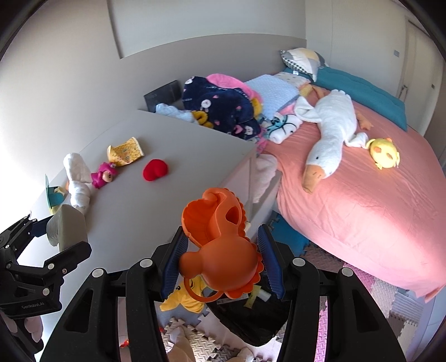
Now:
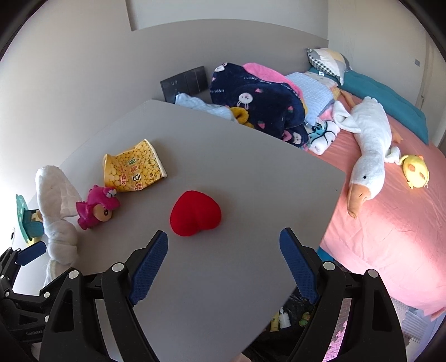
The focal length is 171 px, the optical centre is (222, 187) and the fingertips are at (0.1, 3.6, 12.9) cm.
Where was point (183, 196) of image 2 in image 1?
[150, 162]
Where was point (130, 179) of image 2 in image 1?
[124, 158]
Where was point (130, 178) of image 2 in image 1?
[123, 158]
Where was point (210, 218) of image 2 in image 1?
[161, 170]
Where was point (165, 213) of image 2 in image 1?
[141, 172]
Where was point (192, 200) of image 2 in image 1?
[154, 163]
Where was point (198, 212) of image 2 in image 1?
[156, 168]
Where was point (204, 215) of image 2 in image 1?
[159, 170]
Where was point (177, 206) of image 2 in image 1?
[146, 167]
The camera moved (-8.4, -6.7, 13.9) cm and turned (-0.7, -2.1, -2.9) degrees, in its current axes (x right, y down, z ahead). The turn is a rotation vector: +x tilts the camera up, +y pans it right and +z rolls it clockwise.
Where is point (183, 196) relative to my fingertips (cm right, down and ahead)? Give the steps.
Match in image 1: (150, 162)
Lens distortion: too large to triangulate
Estimated depth ≈ 16.5 cm
Right of the camera = (x - centre x) * depth / focal length = (183 - 222) * 16.5 / 171 = -3.8 cm
Down from the camera = (y - centre y) * depth / focal length = (196 - 187) * 16.5 / 171 = 0.9 cm
Offset = (right, down, depth) - fingertips = (-3.8, 0.9, 16.5) - (0.1, 3.6, 12.9) = (-3.9, -2.7, 3.6) cm
If I closed now, would that point be between the fingertips? no
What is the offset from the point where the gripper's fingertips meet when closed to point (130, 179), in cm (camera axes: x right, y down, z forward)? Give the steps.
Match in image 1: (124, 158)
Lens distortion: too large to triangulate
Estimated depth ≈ 19.1 cm
Right of the camera ≈ -11.5 cm
Down from the camera ≈ -0.9 cm
Offset = (right, down, depth) - fingertips = (-11.5, -0.9, 19.1) - (0.1, 3.6, 12.9) = (-11.6, -4.5, 6.2) cm
If I closed now, would that point be between the fingertips? no
